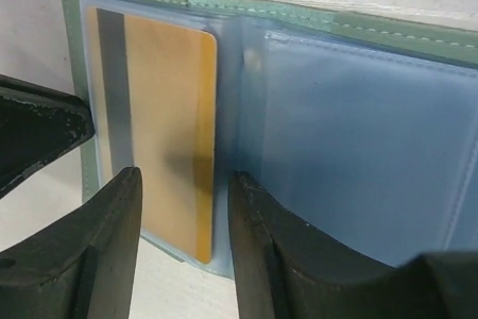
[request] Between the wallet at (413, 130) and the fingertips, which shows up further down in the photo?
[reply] the fingertips
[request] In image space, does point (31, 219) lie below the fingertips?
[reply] yes
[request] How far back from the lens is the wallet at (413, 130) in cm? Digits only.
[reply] 11.4
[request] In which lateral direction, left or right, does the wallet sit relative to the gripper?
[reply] right
